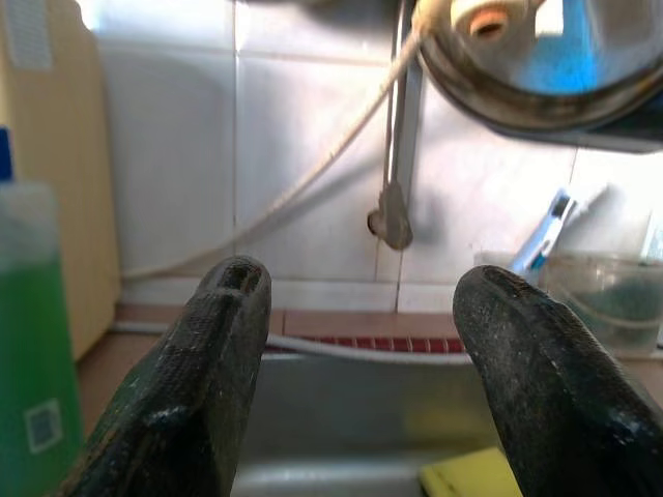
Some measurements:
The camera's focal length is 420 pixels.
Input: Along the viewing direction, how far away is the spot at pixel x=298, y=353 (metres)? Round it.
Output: It's 0.41 metres away.
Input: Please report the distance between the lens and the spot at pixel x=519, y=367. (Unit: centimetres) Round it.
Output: 7 centimetres from the camera.
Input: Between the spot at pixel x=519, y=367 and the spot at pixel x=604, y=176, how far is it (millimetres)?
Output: It's about 515 millimetres.
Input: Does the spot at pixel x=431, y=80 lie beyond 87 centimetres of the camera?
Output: No
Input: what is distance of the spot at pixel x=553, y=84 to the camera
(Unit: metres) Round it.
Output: Looks like 0.38 metres.
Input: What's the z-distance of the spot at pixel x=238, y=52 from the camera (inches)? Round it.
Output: That's 16 inches.
